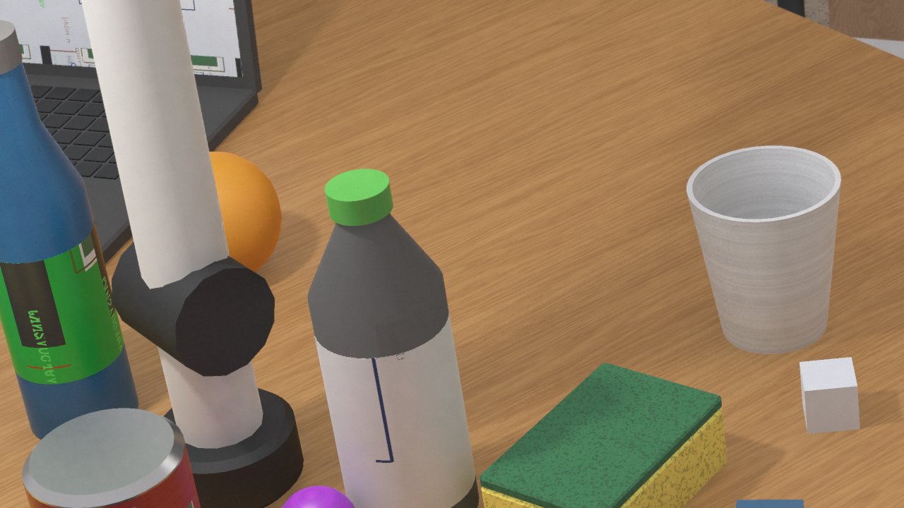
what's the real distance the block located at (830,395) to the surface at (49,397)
409 mm.
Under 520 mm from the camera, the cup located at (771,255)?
No.
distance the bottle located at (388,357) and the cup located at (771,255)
228 mm.
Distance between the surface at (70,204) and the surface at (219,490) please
166 mm.
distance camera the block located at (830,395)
1171 mm.
